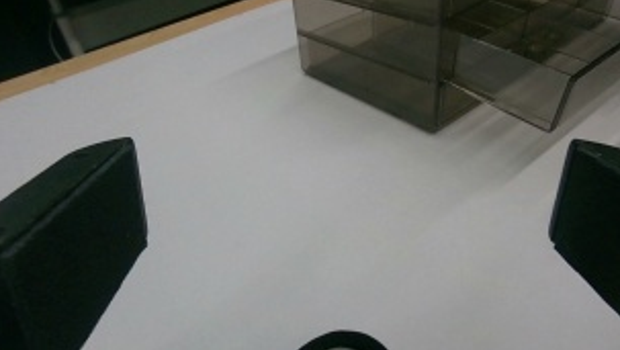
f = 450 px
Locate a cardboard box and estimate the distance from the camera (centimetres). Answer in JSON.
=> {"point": null, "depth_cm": null}
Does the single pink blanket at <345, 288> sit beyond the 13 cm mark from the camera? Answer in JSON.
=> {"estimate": null}
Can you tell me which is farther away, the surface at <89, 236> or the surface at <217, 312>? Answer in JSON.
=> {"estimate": "surface at <217, 312>"}
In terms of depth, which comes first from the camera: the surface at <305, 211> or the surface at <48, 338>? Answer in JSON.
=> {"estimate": "surface at <48, 338>"}
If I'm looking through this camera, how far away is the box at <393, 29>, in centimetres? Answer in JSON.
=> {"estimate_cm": 26.2}
